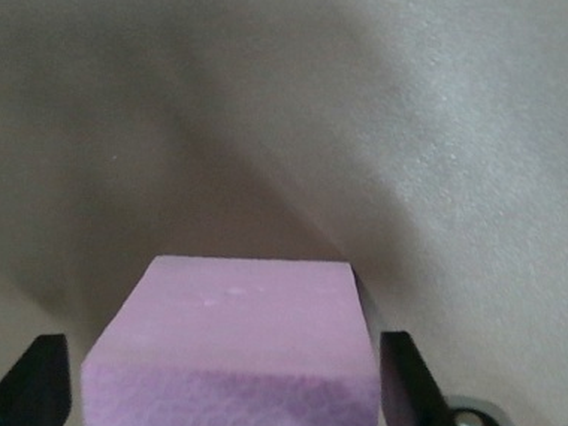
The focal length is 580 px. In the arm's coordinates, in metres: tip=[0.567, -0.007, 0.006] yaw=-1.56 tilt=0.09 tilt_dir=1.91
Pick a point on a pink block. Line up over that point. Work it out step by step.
Pink block: pixel (232, 371)
Where the gripper would land: (225, 344)
Gap right in the image: about 0.009 m
Gap up in the image: about 0.023 m (as if seen from straight overhead; perspective puts the point's pixel below the landing spot)
Image right, in the arm's axes = (cos(yaw), sin(yaw)) = (cos(-1.56), sin(-1.56)) = (0.011, -1.000)
Image up, in the arm's axes = (-sin(yaw), cos(yaw)) = (1.000, 0.011)
Move = gap right * image right + gap up * image up = 0.009 * (0.011, -1.000) + 0.023 * (1.000, 0.011) = (0.023, -0.009) m
Goal = tip + move = (0.567, -0.007) + (0.023, -0.009) = (0.590, -0.016) m
Length of the move = sqrt(0.023^2 + (-0.009)^2) = 0.025 m
Lined up before moving (within 0.02 m)? 0.025 >= 0.02, so no
